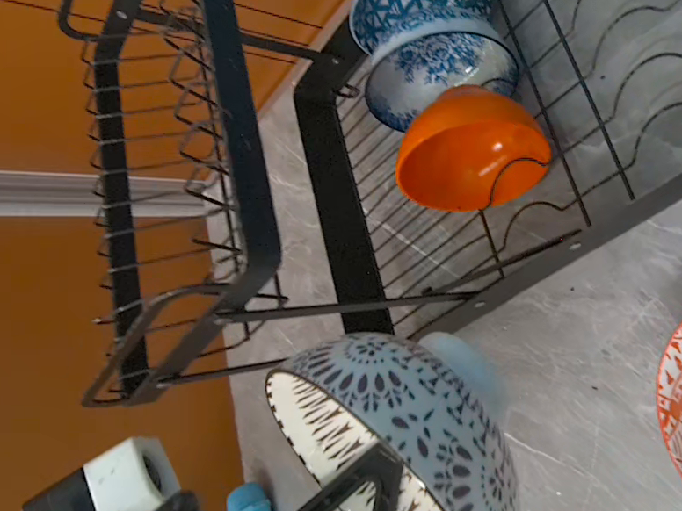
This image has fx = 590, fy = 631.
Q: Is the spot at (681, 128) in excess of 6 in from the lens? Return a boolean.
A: True
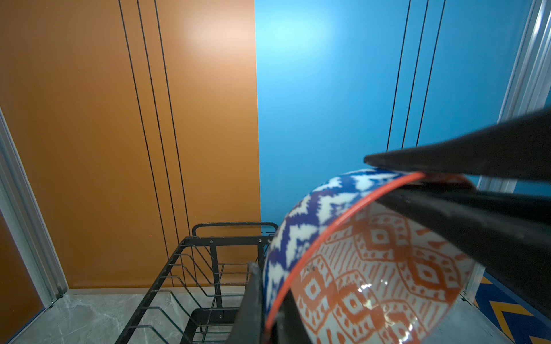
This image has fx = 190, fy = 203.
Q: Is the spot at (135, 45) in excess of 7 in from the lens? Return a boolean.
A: True
